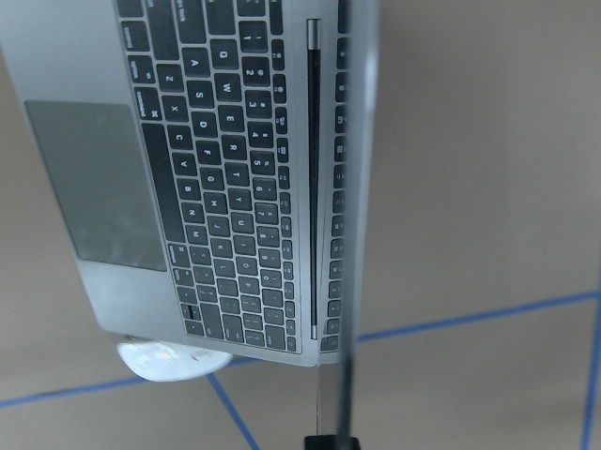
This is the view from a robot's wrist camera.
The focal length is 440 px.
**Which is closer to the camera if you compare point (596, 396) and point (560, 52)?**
Going with point (560, 52).

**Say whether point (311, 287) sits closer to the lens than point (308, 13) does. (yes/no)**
No.

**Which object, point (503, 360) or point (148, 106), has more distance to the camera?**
Point (503, 360) is the farther one.

